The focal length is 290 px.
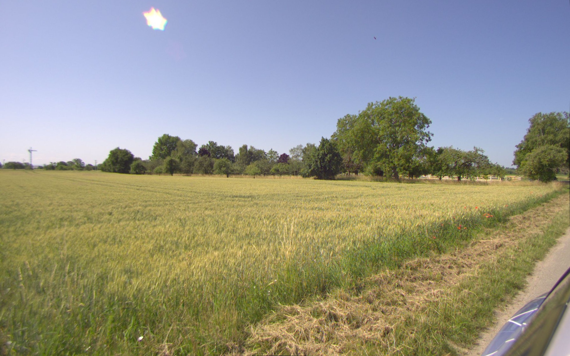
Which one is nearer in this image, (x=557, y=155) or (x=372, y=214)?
(x=372, y=214)

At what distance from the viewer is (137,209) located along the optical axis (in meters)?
10.5

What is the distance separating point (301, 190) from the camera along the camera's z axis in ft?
75.5

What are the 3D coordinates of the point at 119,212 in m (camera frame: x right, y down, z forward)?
(-5.30, 1.19, 9.64)

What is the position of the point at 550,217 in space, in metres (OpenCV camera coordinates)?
(10.05, 1.53, 11.01)

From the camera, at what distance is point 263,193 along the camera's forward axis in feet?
64.5

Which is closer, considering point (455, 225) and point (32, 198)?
point (455, 225)

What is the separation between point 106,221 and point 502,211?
13.0 m

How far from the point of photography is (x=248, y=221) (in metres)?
7.64

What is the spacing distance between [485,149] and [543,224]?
1618 inches

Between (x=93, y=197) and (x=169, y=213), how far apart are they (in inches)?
304

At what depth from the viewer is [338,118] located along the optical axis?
2812 inches

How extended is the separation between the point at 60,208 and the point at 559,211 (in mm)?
19877

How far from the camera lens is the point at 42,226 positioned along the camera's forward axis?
26.0 ft

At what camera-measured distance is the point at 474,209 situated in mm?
8438

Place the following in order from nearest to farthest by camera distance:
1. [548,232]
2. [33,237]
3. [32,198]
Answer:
[33,237], [548,232], [32,198]

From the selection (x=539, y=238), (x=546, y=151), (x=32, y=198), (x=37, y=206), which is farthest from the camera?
(x=546, y=151)

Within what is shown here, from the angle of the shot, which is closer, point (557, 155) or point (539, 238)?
point (539, 238)

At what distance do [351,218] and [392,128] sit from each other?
146ft

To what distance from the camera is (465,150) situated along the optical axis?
45135 millimetres

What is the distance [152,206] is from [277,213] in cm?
586

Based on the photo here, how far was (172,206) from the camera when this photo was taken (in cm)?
1143

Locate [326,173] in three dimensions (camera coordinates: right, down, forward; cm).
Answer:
(803, -22, 5274)
